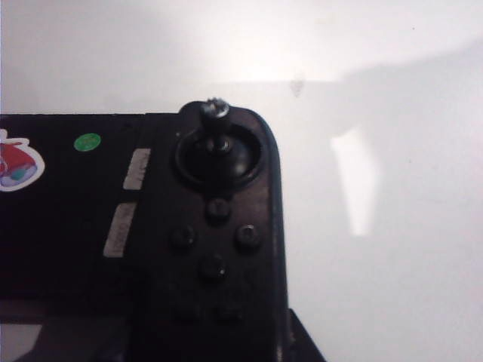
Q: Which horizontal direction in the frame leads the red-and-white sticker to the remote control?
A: Right
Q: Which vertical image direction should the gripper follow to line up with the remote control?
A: Up
